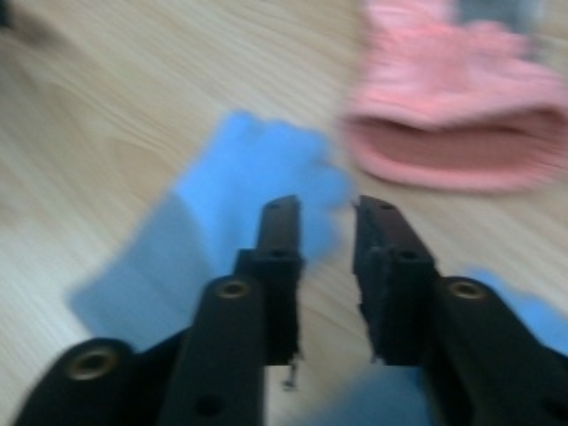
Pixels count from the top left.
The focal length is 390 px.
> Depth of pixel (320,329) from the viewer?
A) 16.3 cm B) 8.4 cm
A)
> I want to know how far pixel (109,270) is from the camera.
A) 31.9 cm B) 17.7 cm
B)
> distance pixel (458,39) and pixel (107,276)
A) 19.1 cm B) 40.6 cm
A)
